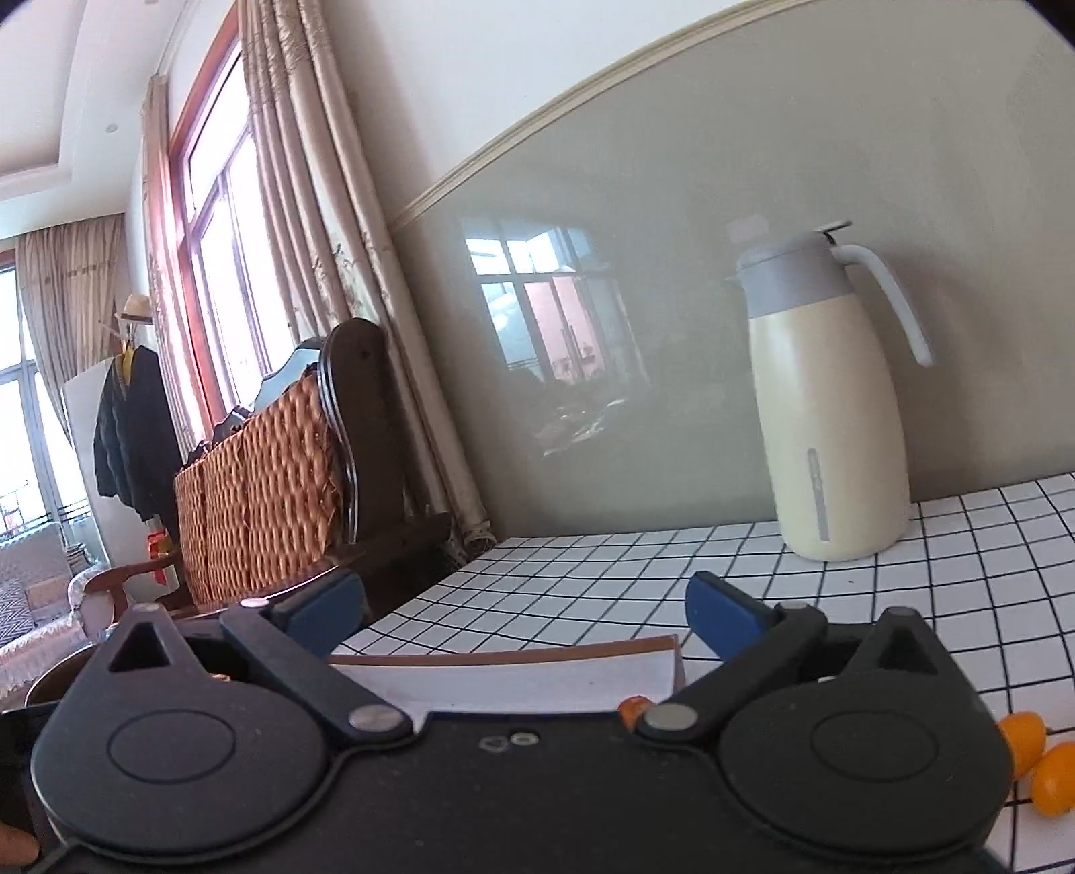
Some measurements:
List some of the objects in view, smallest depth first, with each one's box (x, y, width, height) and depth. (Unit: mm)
cream thermos jug: [737, 222, 196, 339]; 339 mm
brown tufted leather sofa: [87, 319, 363, 300]; 743 mm
beige curtain: [239, 0, 255, 555]; 790 mm
beige curtain: [142, 75, 69, 382]; 1679 mm
dark jacket: [94, 347, 87, 196]; 1763 mm
beige hat: [117, 292, 36, 32]; 1786 mm

